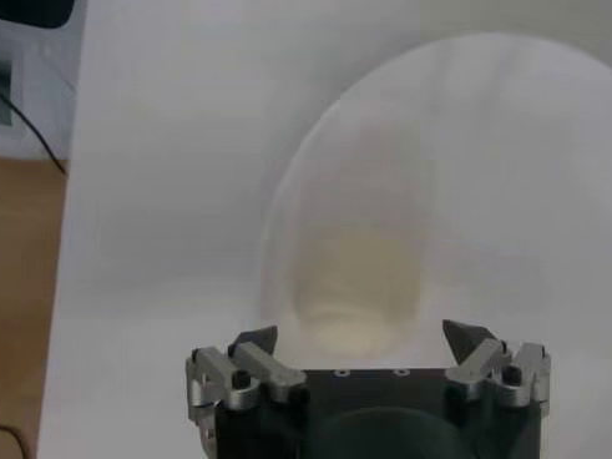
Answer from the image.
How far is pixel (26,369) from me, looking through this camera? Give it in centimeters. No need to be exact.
That's 80 centimeters.

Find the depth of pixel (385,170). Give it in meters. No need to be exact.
0.26 meters, roughly.

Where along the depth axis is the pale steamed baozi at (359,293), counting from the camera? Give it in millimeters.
I'd say 258 millimeters.

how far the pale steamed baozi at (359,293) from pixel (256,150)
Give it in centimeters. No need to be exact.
Looks like 11 centimeters.

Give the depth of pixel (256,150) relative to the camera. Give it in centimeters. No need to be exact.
Estimated at 26 centimeters.

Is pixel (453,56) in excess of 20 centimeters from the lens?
Yes

